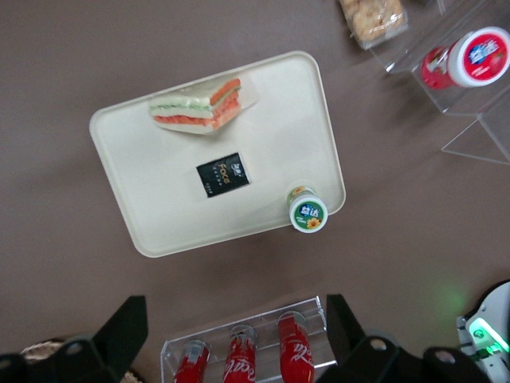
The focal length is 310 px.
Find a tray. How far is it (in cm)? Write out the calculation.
Location: (282, 137)
Edge pixels: (111, 185), (330, 127)
Size in the image = sqrt((330 - 111)^2 + (185 - 127)^2) = 227 px
Physical size: about 38.4 cm
Depth = focal length * physical size / size in the image = 310 * 38.4 / 227 = 52.4 cm
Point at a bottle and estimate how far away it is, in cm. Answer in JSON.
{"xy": [296, 362], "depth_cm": 45.3}
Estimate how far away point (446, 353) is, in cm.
8.9
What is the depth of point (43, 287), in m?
0.581
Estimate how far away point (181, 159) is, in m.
0.514
